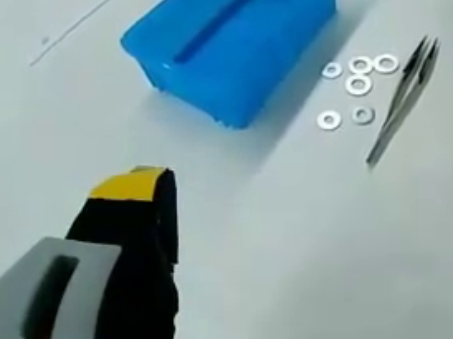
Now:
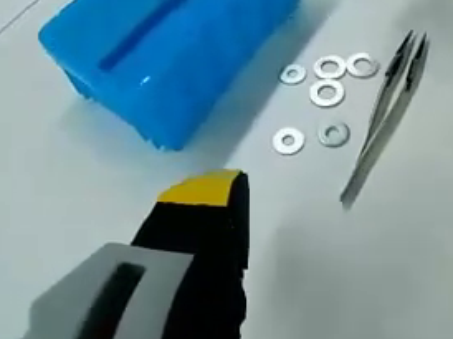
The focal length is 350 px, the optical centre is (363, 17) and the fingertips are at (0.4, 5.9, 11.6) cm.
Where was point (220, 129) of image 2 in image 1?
[276, 112]
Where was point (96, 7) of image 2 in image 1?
[170, 15]
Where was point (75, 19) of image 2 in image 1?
[153, 25]
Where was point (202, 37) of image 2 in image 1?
[261, 40]
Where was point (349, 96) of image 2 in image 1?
[375, 87]
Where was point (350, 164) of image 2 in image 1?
[373, 138]
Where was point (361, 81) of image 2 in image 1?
[384, 76]
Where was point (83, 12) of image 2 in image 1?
[159, 19]
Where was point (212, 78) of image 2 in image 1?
[269, 73]
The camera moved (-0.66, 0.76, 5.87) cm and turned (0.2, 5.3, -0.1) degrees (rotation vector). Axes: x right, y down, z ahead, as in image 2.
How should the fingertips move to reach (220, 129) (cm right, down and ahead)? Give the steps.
Same point in image 1: (276, 112)
Lens distortion: too large to triangulate
Depth ≈ 17.1 cm
Right of the camera ≈ -7.7 cm
Down from the camera ≈ 6.1 cm
From the fingertips = (right, down, depth) - fingertips = (-7.7, 6.1, 17.1) - (0.4, 5.9, 11.6) = (-8.1, 0.2, 5.5) cm
Between the fingers? no
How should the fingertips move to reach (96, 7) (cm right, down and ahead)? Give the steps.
Same point in image 1: (170, 15)
Lens distortion: too large to triangulate
Depth ≈ 19.3 cm
Right of the camera ≈ -18.7 cm
Down from the camera ≈ -0.7 cm
From the fingertips = (right, down, depth) - fingertips = (-18.7, -0.7, 19.3) - (0.4, 5.9, 11.6) = (-19.1, -6.6, 7.7) cm
Between the fingers? no
